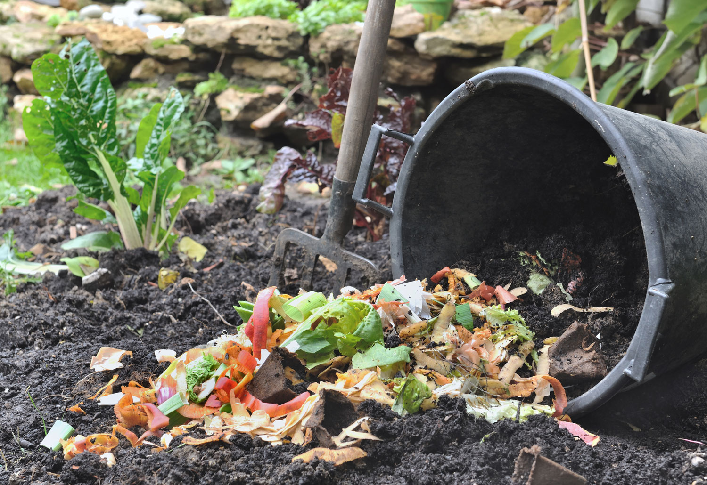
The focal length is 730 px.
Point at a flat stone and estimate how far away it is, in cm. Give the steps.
Location: (244, 35)
Edge pixels: (185, 29), (302, 41)
Size in the image = √((302 - 185)² + (41 - 29)²) = 118 px
True size ≈ 27.7 cm
Distance from the camera = focal length × true size / size in the image = 730 × 27.7 / 118 = 171.4 cm
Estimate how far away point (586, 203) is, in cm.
85.2
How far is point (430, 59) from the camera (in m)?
1.570
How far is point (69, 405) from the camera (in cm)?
72.8
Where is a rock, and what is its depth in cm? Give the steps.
Location: (395, 59)
Edge pixels: (310, 38), (433, 73)
Size in the image = √((433 - 310)² + (73 - 38)²) = 128 px
True size ≈ 28.1 cm
Distance from the camera = focal length × true size / size in the image = 730 × 28.1 / 128 = 160.3 cm
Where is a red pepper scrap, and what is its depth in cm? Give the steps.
Location: (260, 320)
Edge pixels: (254, 356), (266, 288)
Size in the image = √((266 - 254)² + (356 - 288)²) = 69 px
True size ≈ 6.9 cm
Distance from the camera = focal length × true size / size in the image = 730 × 6.9 / 69 = 73.0 cm
